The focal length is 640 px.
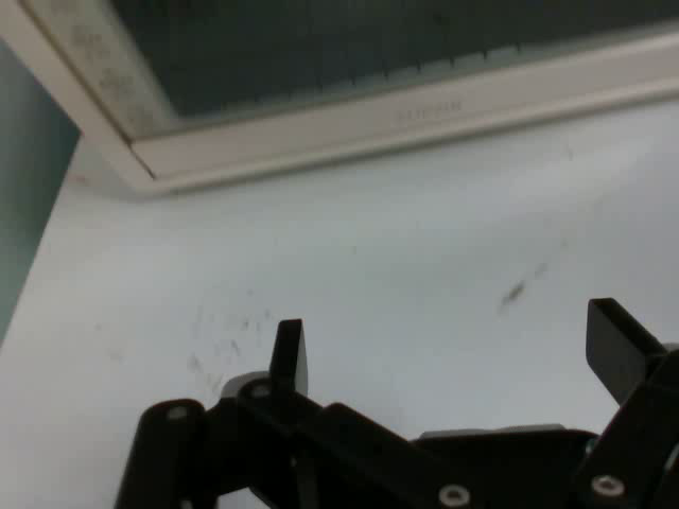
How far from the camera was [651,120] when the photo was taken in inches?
16.99

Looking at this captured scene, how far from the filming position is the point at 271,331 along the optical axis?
395 mm

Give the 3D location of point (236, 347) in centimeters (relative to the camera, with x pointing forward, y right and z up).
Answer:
(39.5, -6.4, -5.8)

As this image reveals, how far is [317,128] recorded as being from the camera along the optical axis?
1.402ft

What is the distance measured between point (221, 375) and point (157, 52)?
0.620 feet

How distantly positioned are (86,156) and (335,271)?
0.784ft

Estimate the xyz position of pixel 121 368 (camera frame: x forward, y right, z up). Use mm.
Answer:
(399, -135, -71)

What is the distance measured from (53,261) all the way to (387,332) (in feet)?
0.811

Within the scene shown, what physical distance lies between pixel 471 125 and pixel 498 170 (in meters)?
0.038

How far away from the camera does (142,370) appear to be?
1.299 ft

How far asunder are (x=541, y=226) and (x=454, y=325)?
87 millimetres

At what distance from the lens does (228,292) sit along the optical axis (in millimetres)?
421

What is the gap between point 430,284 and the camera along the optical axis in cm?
39.5

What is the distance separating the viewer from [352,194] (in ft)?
1.445

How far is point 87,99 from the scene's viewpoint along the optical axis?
370 mm

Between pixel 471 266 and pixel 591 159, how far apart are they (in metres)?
0.111

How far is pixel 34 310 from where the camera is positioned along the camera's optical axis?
1.431ft

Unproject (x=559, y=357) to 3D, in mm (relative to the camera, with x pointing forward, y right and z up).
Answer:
(366, 124, -59)
